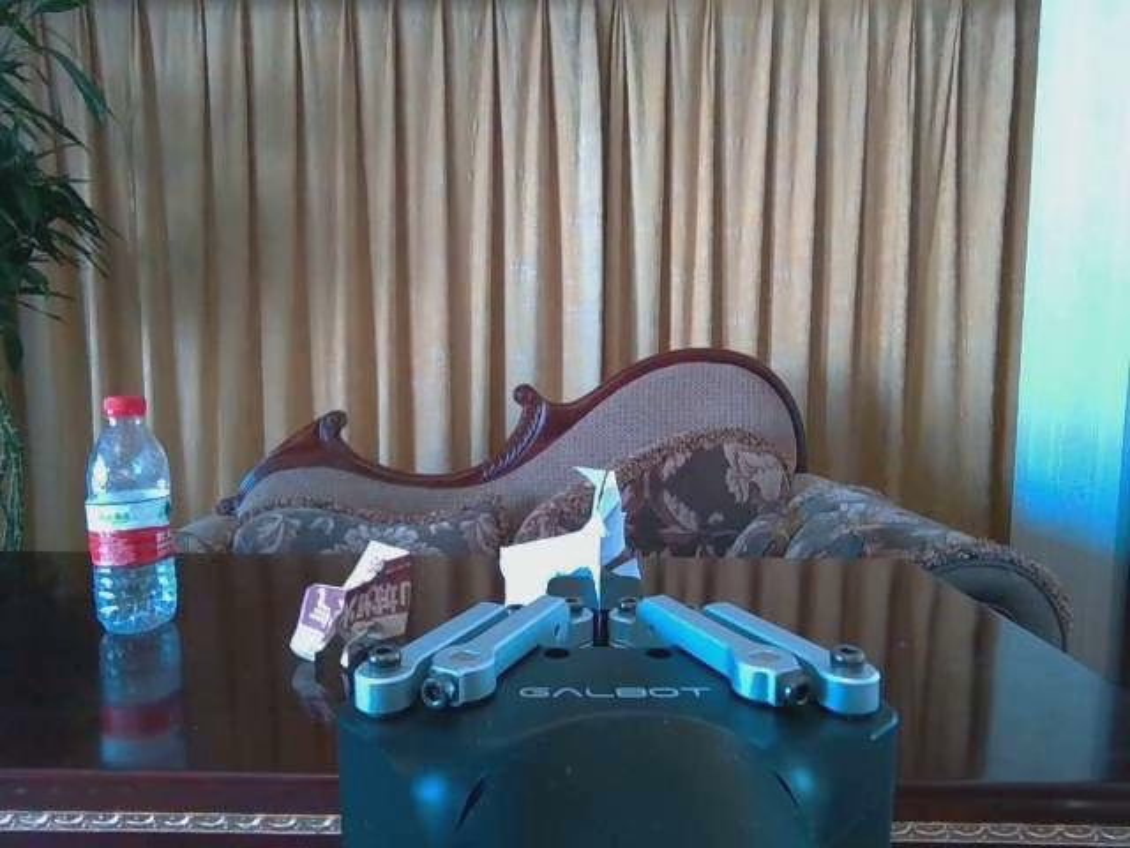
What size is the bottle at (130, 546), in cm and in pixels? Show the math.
True size ≈ 20.5 cm
Endpoints: (122, 396), (136, 632)
Size in the image = sqrt((136 - 122)^2 + (632 - 396)^2) = 236 px
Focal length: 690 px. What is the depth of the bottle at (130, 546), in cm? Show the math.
Distance = focal length * true size / size in the image = 690 * 20.5 / 236 = 59.9 cm
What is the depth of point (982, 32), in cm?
243.2
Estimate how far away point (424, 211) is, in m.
2.463
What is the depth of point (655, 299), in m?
2.517
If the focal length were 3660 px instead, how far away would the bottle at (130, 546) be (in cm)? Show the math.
Distance = focal length * true size / size in the image = 3660 * 20.5 / 236 = 317.9 cm
